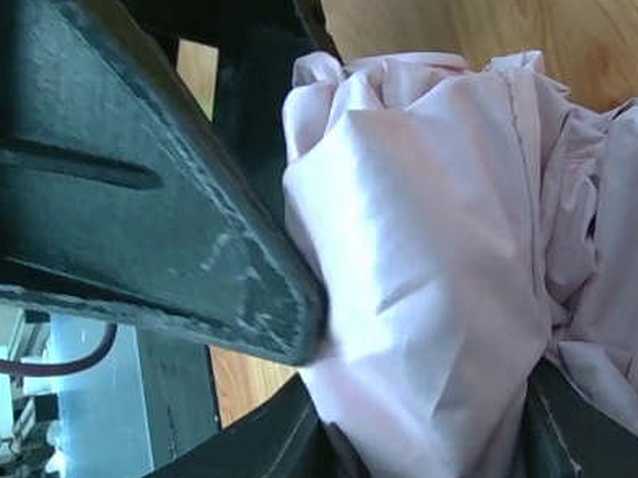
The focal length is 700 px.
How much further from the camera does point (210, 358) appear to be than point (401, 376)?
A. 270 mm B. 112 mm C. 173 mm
A
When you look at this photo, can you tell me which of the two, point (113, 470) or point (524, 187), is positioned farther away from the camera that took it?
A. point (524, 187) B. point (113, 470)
B
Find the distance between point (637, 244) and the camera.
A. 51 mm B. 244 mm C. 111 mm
C
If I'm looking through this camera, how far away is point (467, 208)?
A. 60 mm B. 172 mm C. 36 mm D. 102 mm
D
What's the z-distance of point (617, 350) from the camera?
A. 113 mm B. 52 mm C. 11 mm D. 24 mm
A
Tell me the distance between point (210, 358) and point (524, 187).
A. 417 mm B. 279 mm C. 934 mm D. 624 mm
B
